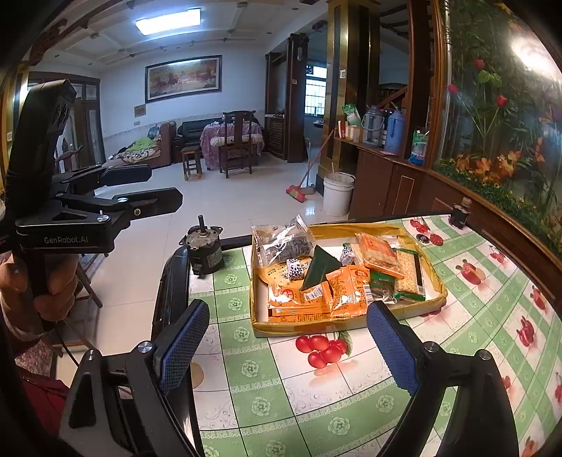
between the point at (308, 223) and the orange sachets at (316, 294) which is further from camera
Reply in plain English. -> The point at (308, 223) is further.
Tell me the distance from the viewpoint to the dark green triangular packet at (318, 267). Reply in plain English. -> 31.1 cm or so.
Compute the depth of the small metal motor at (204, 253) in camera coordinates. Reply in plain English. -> It's 31.1 cm away.
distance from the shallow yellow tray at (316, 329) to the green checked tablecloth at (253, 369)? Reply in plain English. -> roughly 8.9 cm
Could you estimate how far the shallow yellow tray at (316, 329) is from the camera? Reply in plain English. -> Maybe 24.2 cm.
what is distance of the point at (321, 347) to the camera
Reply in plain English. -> Maybe 23.7 cm.
